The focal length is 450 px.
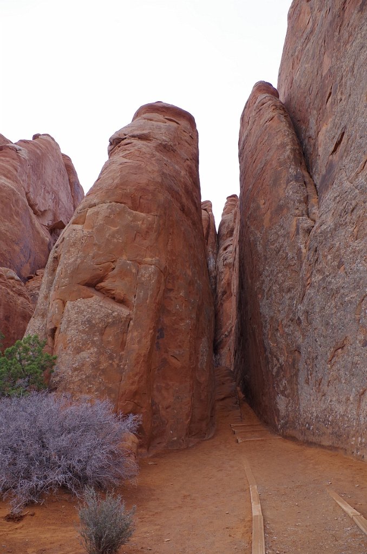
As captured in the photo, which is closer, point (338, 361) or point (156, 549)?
point (156, 549)

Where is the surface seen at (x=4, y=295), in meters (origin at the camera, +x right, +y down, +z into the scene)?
(-6.00, 0.61, 14.95)

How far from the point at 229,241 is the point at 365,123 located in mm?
19409

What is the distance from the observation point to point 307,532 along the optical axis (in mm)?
4637

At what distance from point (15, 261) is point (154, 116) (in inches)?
339

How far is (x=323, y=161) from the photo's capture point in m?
11.5

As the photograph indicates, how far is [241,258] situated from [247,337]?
2.86 meters

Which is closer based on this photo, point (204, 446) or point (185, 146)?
point (204, 446)

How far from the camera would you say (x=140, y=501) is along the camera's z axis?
6.29 m

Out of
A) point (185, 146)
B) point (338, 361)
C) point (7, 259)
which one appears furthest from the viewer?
point (7, 259)

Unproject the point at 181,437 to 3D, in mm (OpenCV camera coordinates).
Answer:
(-54, 3572, 9961)

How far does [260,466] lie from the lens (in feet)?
27.1

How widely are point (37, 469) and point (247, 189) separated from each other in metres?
11.9

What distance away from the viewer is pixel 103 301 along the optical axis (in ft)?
32.1

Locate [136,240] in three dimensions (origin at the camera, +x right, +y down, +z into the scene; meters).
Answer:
(-1.11, -0.87, 10.62)

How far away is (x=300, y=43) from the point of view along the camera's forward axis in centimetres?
1598

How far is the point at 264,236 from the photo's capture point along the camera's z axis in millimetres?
12727

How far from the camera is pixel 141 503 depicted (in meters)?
6.18

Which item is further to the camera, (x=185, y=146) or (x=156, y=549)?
(x=185, y=146)

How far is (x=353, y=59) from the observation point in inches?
412

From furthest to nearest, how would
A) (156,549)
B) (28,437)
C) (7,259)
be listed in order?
(7,259)
(28,437)
(156,549)

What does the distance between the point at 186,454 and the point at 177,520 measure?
4.23m

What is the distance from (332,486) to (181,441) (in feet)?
13.8
